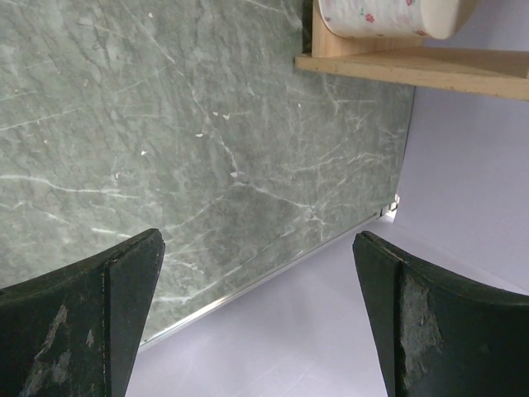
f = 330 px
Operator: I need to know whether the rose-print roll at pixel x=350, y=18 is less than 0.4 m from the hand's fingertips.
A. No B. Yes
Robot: B
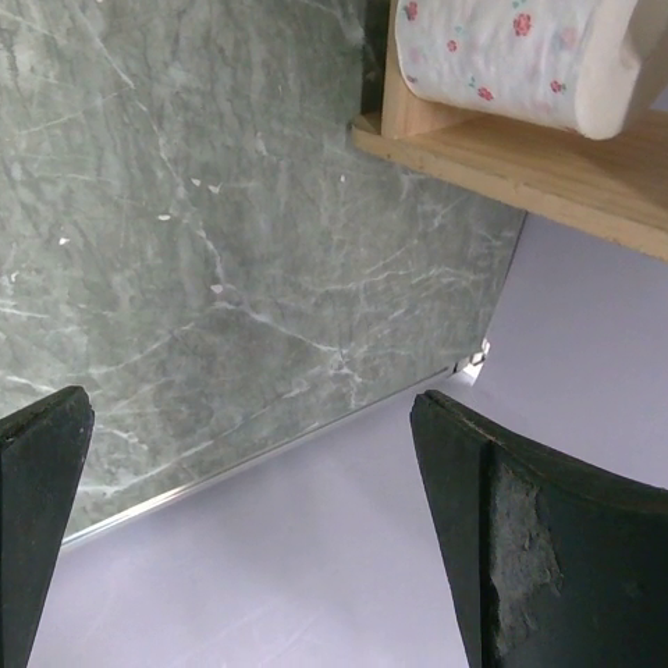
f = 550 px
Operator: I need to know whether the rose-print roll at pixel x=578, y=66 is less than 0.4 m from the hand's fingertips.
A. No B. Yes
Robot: B
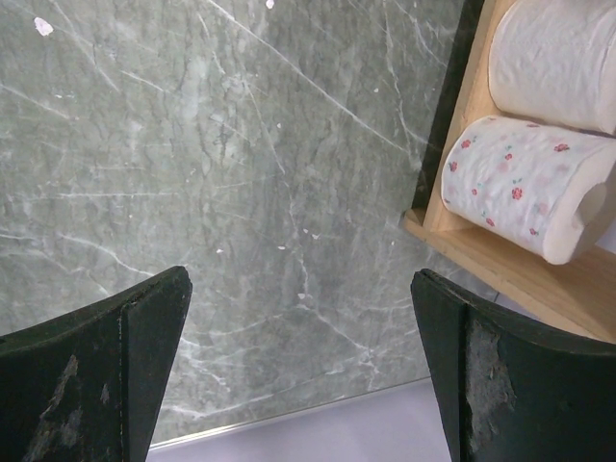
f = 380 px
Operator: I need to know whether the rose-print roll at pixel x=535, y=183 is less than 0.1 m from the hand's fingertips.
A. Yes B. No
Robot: B
